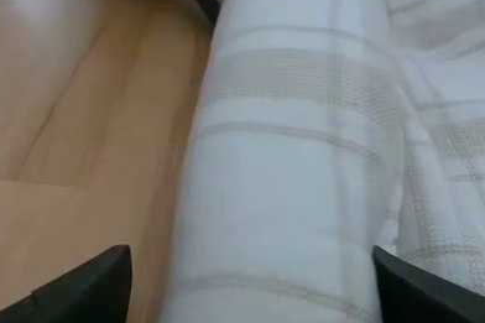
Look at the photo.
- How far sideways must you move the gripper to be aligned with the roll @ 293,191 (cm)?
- 1.1 cm to the right
